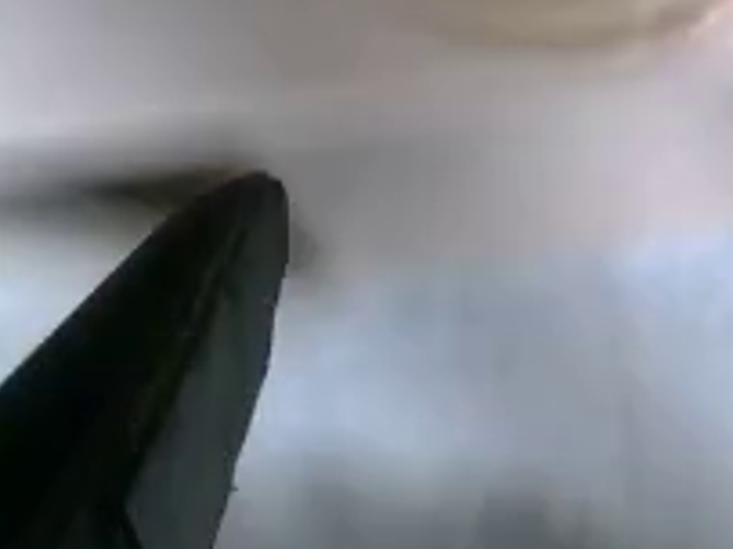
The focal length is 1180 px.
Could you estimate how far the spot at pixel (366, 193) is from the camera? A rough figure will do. 63 centimetres
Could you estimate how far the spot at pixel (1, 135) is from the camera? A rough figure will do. 35 centimetres
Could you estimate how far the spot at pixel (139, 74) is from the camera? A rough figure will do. 34 centimetres
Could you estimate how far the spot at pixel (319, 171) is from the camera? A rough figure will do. 63 centimetres
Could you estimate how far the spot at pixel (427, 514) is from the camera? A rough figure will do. 73 centimetres
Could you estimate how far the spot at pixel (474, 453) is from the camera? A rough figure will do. 72 centimetres
